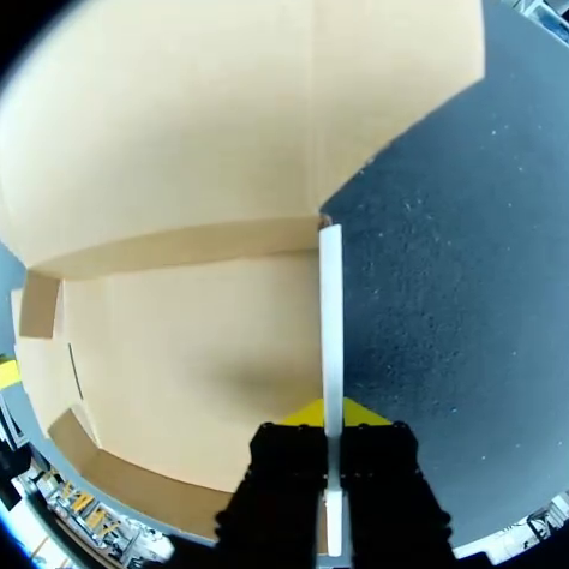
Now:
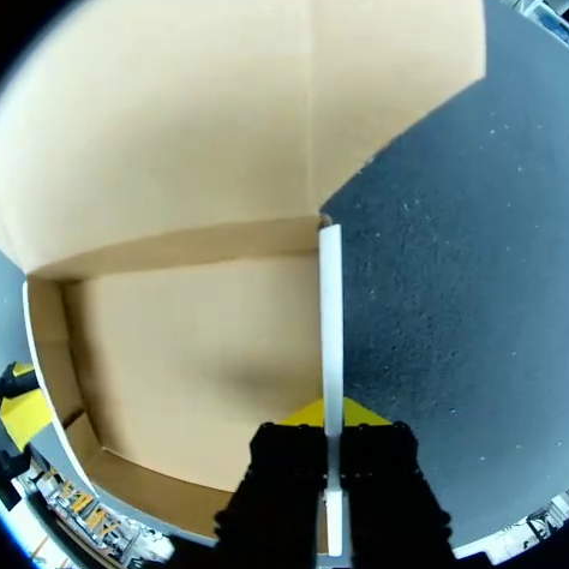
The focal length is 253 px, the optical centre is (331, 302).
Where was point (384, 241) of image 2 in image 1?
[386, 242]
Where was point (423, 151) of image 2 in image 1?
[424, 152]
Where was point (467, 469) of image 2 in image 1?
[468, 469]
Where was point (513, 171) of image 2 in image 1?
[513, 171]
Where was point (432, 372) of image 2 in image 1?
[434, 372]
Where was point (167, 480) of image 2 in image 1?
[168, 481]
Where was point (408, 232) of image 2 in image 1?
[410, 232]
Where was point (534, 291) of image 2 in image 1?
[535, 291]
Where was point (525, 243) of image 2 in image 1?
[525, 243]
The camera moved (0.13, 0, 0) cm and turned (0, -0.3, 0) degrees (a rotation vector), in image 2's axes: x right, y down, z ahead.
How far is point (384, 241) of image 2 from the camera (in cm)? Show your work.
In image 1: (386, 242)
Lens distortion: small
Corrected for the turn = (386, 242) rotated by (0, 0.3, 0) degrees = (387, 242)
Disparity in x = 387 − 384 = 3 px, too small to triangulate
Estimated depth ≈ 10.4 cm
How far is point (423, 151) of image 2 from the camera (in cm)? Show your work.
In image 1: (424, 152)
Lens distortion: too large to triangulate
Estimated depth ≈ 10.0 cm
